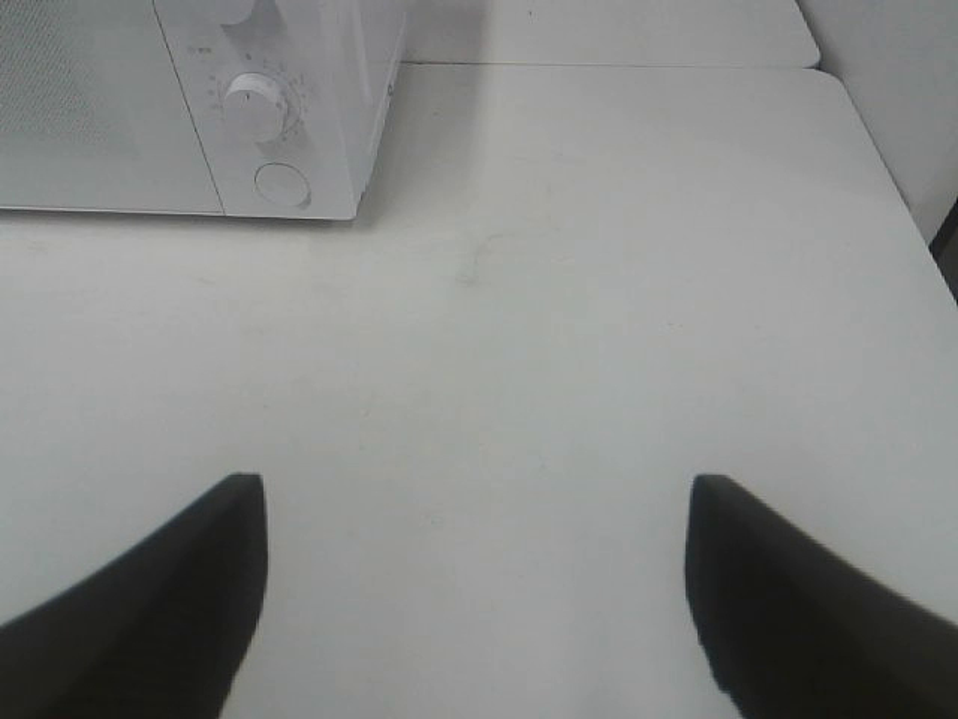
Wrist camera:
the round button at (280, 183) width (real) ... 35 mm
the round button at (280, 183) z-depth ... 508 mm
